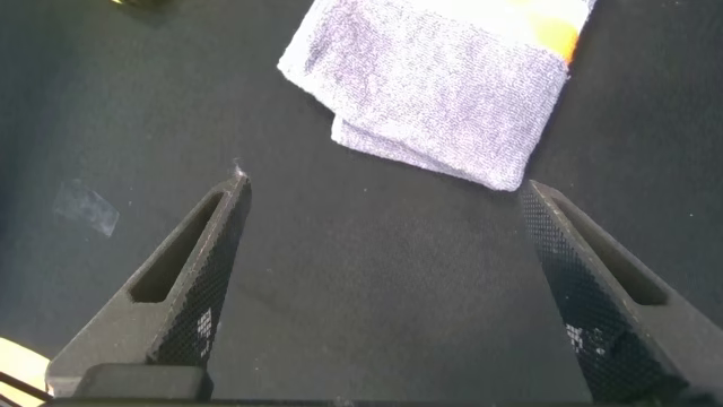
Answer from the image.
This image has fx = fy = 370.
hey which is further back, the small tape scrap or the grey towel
The small tape scrap.
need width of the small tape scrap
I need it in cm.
Roughly 2.8 cm.
